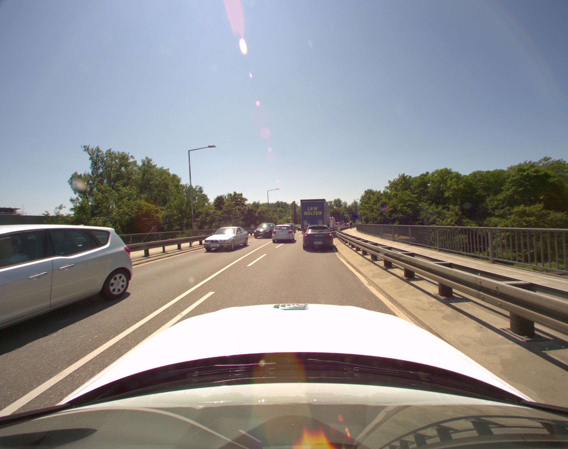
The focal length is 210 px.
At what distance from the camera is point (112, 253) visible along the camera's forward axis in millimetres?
4449

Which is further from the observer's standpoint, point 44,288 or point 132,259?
point 132,259

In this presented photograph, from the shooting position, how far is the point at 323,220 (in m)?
21.7

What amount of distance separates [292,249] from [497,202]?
6945cm

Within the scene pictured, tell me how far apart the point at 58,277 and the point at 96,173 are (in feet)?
249

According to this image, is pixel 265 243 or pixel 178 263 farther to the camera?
pixel 265 243

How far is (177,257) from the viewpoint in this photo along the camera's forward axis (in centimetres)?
994

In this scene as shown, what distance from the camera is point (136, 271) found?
513 centimetres

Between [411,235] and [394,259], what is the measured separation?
21.2 feet

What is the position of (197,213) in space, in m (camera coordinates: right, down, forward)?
(-21.90, -2.23, 51.40)

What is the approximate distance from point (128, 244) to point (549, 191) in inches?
3288

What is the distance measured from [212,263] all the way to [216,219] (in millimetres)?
34772

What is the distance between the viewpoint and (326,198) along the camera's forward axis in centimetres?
2220

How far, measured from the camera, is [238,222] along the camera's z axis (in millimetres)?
40887

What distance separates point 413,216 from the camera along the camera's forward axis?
58763 millimetres

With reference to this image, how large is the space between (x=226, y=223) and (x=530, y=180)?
7219 cm

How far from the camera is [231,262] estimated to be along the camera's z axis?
8419mm

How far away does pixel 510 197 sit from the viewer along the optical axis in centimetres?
5333

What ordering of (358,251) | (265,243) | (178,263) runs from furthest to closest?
(265,243)
(358,251)
(178,263)

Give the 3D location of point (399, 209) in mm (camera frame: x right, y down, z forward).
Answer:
(26973, -3271, 51224)

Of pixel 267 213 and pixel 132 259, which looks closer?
pixel 132 259

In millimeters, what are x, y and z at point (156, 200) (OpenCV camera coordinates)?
(-36927, -6200, 59727)

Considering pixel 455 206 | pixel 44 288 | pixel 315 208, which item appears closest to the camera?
pixel 44 288
